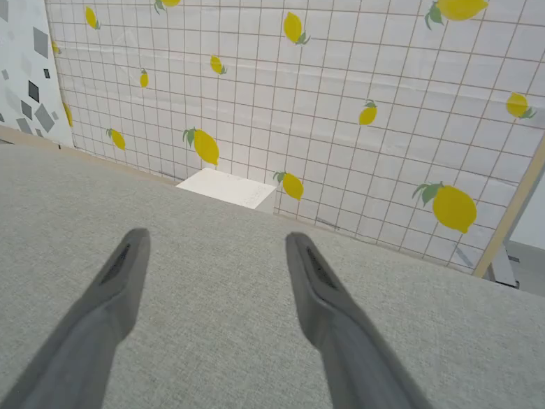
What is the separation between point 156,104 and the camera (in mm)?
893

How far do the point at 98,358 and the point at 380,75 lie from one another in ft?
2.325

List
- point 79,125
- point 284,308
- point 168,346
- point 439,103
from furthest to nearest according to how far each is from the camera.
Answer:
1. point 79,125
2. point 439,103
3. point 284,308
4. point 168,346

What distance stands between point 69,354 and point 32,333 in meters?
0.162

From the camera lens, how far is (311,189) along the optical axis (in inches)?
32.58

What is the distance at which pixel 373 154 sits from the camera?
2.439 ft

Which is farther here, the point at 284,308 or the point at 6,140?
the point at 6,140

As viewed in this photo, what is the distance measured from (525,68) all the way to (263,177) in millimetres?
509

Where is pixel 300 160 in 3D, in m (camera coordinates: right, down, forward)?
(0.062, -0.099, 0.809)

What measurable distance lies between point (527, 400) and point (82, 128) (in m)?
1.191

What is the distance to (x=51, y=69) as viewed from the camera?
979 mm

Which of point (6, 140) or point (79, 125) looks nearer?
point (79, 125)

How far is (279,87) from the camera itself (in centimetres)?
75.5

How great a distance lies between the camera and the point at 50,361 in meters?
0.056

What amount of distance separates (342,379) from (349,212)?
765 millimetres

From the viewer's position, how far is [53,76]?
3.241 ft

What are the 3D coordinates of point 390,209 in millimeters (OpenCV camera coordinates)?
(244, 11, 780)

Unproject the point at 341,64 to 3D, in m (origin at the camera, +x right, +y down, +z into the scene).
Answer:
(0.129, -0.267, 0.693)

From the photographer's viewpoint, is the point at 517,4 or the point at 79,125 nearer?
the point at 517,4

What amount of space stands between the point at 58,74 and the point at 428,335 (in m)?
1.185

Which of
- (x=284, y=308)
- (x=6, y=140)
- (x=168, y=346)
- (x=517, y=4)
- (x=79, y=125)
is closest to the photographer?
(x=168, y=346)

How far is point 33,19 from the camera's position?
919 millimetres

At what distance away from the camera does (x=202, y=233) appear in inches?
11.45
